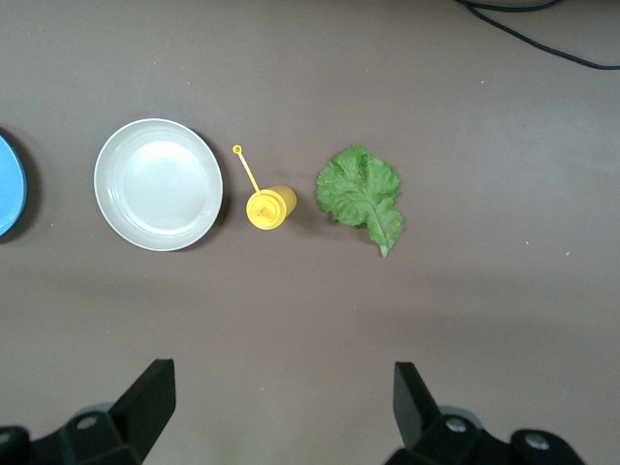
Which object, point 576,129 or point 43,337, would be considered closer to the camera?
point 576,129

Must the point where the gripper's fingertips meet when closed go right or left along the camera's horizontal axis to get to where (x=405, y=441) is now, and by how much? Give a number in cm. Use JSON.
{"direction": "right", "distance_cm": 4.3}

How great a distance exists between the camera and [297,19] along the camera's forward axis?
1.760ft

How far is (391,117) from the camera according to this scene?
0.552 m

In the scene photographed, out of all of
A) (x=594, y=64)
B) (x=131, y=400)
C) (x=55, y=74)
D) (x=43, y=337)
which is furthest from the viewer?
(x=43, y=337)

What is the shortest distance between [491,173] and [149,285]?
56.7cm

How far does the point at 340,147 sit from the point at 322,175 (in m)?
0.050

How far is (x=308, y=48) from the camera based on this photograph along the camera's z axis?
1.779ft

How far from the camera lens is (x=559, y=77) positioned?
0.531m

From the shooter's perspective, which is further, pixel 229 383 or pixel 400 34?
pixel 229 383

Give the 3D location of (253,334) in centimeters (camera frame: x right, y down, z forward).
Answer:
(-9.8, 16.6, 62.0)

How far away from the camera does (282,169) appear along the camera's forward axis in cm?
57.4

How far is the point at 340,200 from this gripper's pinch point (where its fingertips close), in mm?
419

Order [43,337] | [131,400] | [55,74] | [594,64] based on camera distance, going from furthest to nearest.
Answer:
1. [43,337]
2. [55,74]
3. [594,64]
4. [131,400]

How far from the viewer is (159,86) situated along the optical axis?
562 mm

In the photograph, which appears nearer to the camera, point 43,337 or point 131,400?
point 131,400

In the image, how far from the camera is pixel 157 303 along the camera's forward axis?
620mm

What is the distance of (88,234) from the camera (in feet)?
1.991

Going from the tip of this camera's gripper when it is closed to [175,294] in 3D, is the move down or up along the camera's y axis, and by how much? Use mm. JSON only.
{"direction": "down", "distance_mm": 39}

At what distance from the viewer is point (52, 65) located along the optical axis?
0.566 meters

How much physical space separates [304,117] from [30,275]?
1.728 ft

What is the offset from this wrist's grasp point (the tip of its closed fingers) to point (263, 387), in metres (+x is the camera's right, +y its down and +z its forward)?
(-0.073, 0.200, 0.471)

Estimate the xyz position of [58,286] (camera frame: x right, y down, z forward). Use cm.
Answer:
(-42.7, 8.8, 62.5)

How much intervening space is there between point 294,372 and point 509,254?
0.394 meters

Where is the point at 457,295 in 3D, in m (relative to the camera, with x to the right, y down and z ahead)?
(0.230, 0.098, 0.591)

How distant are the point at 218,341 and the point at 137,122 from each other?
366mm

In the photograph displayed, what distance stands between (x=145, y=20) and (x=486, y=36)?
0.495m
